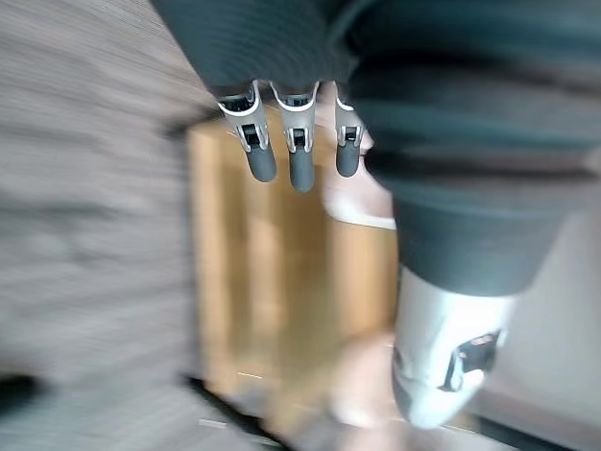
* **depth at the spot at pixel column 50, row 93:** 47.9 cm
* **camera distance the spot at pixel column 97, row 65 minus the spot at pixel column 404, row 263:** 45.6 cm
* **the spot at pixel column 300, row 137 depth (from camera):** 13.5 cm
